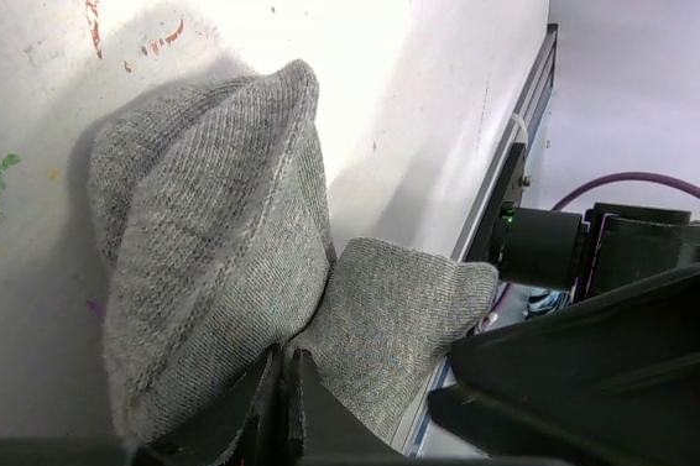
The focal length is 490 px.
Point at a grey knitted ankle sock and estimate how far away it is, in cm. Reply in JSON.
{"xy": [396, 305], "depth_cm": 14.9}
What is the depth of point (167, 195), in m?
0.092
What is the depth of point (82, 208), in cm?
8.0
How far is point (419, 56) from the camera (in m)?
0.189
